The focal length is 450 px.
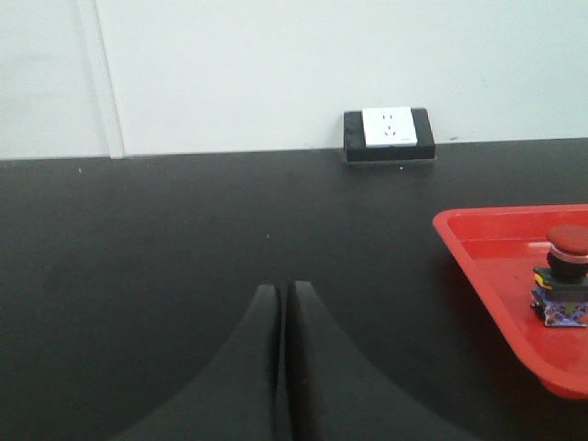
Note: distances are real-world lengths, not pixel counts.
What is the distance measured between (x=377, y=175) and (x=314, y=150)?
171mm

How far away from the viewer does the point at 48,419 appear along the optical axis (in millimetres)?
318

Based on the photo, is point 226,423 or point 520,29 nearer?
point 226,423

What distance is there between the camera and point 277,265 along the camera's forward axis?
48.6 centimetres

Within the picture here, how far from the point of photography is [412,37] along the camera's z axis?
785 mm

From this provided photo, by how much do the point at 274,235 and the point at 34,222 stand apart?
33.8 cm

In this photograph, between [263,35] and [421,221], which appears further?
[263,35]

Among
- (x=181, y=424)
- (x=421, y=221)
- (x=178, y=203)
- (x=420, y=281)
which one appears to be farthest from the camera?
(x=178, y=203)

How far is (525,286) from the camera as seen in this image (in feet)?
1.39

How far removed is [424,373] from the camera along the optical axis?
334 millimetres

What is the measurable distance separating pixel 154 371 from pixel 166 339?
0.118ft

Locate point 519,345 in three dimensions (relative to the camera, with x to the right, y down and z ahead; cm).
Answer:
(15.8, 9.8, 30.9)

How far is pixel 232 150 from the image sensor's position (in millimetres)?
879

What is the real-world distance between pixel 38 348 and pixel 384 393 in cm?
39.9

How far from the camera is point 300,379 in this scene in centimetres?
9.0

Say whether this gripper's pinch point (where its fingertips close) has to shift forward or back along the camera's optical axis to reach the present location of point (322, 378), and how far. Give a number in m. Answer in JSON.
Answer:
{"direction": "back", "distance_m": 0.045}

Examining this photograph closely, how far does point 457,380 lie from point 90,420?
0.26 m

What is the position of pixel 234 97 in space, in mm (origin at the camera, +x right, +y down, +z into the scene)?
(-93, -190, 838)

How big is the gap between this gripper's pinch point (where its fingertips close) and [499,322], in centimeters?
26.8

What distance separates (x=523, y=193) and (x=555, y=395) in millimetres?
376

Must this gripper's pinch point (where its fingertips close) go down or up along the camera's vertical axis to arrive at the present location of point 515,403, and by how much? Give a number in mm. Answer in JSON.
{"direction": "down", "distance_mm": 106}

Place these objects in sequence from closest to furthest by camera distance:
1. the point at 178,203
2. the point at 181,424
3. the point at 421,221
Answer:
the point at 181,424, the point at 421,221, the point at 178,203

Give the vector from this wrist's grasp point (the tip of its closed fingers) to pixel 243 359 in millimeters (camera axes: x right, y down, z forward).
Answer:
(-8, -2, -40)

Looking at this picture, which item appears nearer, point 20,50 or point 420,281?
point 420,281

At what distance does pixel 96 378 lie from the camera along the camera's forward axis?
352 millimetres

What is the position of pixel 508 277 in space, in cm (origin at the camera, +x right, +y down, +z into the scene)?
(21.3, 7.3, 43.7)

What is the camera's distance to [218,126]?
0.86 metres
